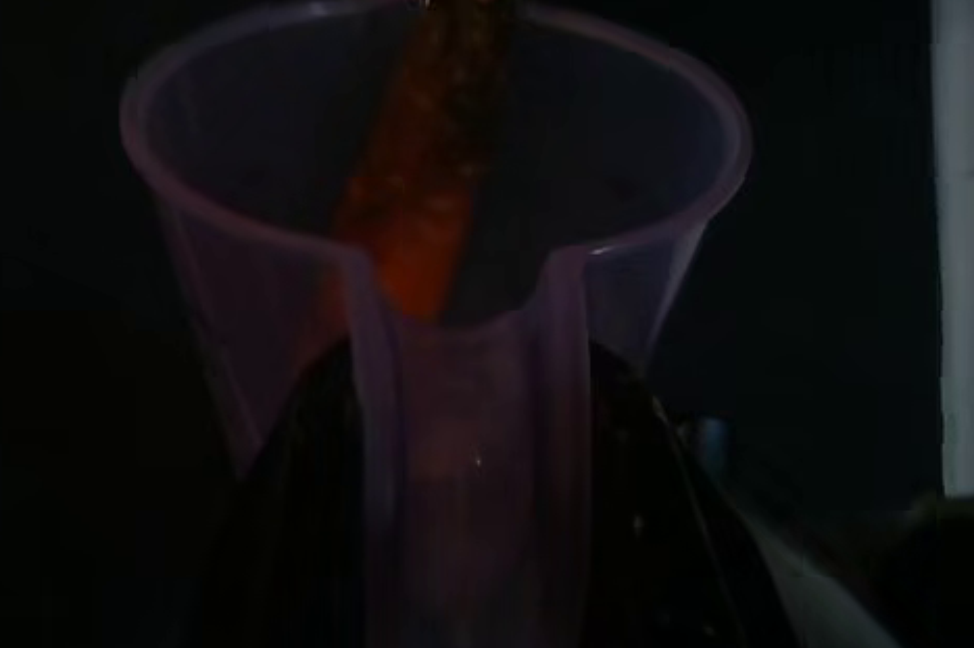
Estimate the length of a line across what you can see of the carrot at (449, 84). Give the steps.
Physical size ≈ 2.0 cm
Edges: (396, 68), (498, 99)
Size in the image = √((498 - 396)² + (99 - 68)²) = 107 px
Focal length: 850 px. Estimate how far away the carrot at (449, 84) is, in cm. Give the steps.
Distance = focal length × physical size / size in the image = 850 × 2.0 / 107 = 15.9 cm
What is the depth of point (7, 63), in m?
0.48
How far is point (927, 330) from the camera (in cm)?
66.5
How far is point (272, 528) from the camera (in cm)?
7.1
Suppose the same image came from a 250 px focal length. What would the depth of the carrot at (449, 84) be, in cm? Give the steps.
Distance = focal length × physical size / size in the image = 250 × 2.0 / 107 = 4.7 cm
